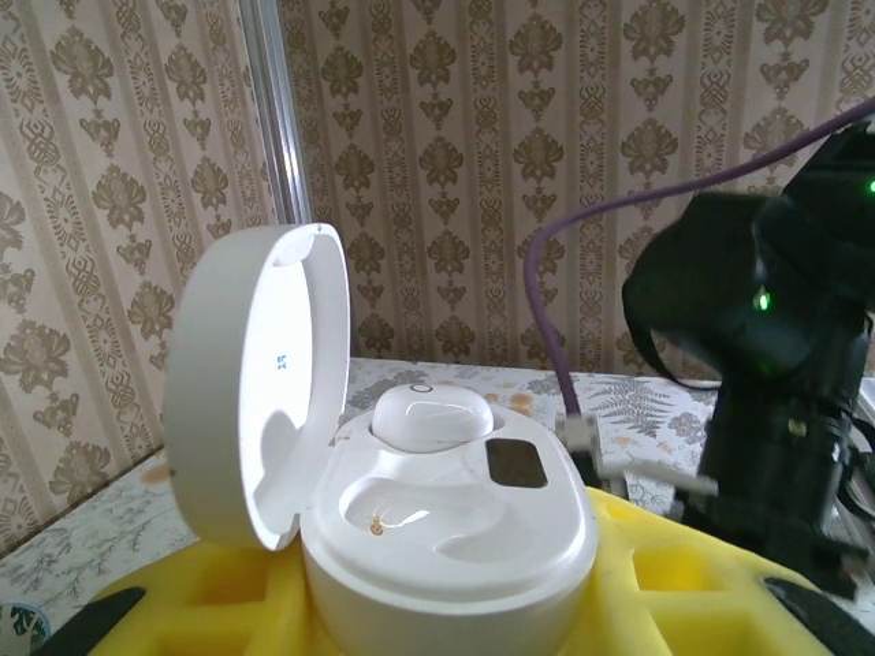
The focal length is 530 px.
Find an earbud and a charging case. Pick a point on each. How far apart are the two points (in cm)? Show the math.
Earbud: at (417, 417), depth ≈ 8.8 cm
Charging case: at (457, 550), depth ≈ 6.3 cm
Gap across the image ≈ 1.3 cm
Depth gap = 8.8 - 6.3 = 2.5 cm
Distance = sqrt(gap across the image^2 + depth gap^2) = sqrt(1.3^2 + 2.5^2) = 2.8 cm
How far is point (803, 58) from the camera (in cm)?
59.0
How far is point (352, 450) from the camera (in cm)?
8.3
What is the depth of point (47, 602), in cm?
42.9
